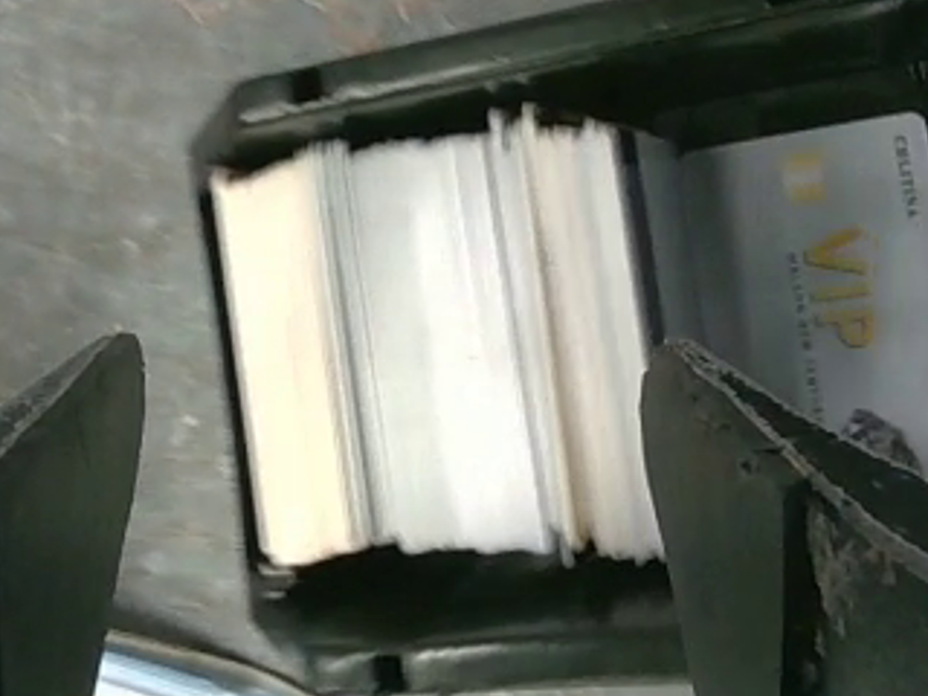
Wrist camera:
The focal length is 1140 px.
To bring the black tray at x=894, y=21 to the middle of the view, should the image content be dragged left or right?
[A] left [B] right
[A] left
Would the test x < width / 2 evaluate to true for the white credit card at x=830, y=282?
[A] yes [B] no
[B] no
